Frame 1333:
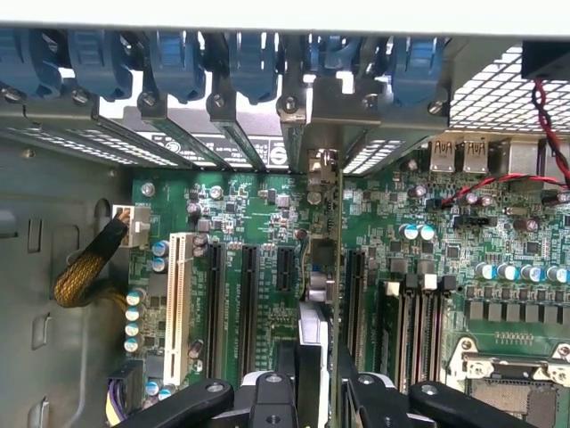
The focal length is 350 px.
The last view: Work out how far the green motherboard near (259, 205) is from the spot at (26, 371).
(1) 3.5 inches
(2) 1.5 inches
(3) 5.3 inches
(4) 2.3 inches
3
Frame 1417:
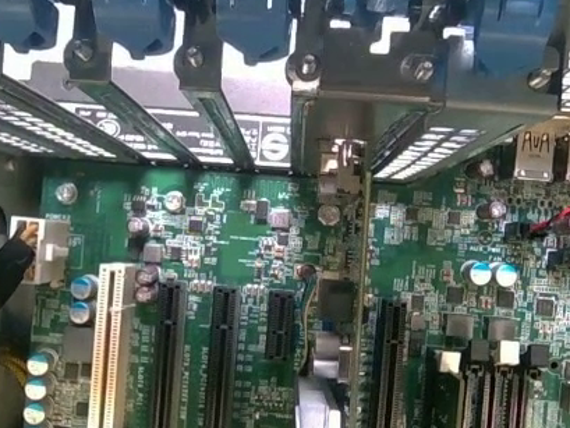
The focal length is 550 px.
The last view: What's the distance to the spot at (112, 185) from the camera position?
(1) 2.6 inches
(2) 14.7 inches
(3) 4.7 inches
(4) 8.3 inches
4
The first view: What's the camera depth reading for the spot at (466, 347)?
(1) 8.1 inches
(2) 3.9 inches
1
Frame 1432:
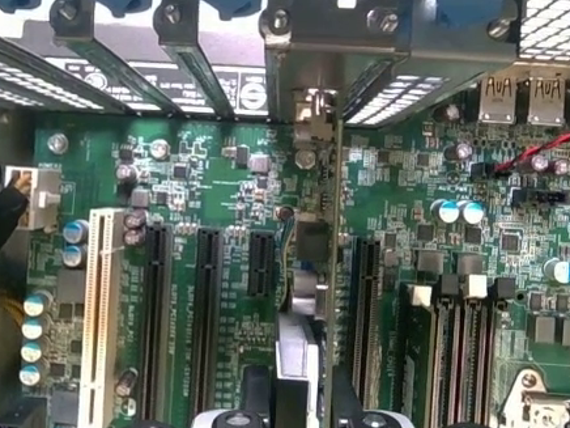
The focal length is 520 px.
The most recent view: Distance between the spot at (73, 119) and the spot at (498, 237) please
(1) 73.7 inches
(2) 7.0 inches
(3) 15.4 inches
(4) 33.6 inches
2
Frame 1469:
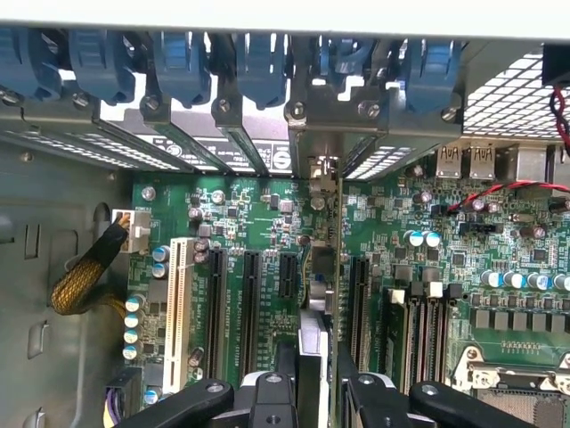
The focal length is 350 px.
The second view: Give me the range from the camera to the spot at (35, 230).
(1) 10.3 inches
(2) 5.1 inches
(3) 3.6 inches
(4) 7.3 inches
4
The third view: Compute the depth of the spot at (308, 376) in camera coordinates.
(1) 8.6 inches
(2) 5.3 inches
2
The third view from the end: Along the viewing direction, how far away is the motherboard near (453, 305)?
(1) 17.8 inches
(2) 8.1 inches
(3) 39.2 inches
2
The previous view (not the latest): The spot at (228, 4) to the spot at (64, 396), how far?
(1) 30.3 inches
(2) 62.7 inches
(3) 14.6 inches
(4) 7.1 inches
4
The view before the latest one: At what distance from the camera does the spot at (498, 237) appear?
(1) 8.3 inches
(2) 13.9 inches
1
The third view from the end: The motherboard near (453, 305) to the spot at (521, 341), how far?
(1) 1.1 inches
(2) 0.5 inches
1
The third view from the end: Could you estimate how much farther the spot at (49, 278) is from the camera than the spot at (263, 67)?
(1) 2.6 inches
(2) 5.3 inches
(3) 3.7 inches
3
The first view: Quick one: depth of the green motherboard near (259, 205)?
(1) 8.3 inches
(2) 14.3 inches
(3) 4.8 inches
1
